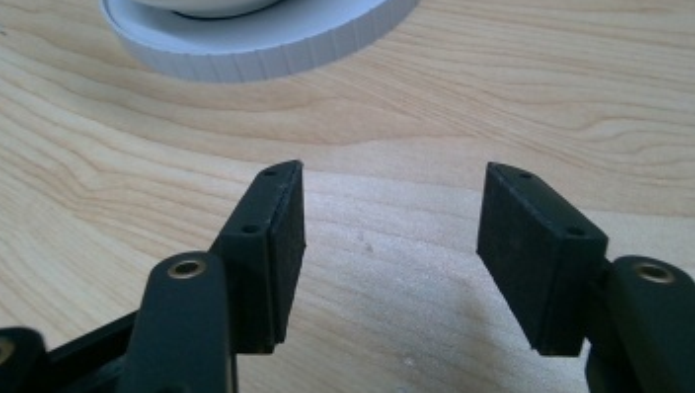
> What's the depth of point (518,230) in this frame? Tell me briefly.
3.3 in from the camera.
> Is it more than 4 in from the camera to point (2,232)? (yes/no)
yes
> Is the camera closer to point (249,38) than to point (370,273)? (yes/no)
no
> What is the distance between the camera and point (492,117)? Answer in a sentence.
The depth is 6.0 in.
> Range to point (459,390)? Tell me briefly.
4.3 in or so.
> How far from point (518,230) is point (492,117)? Tell me briefly.
Best guess: 3.1 in.
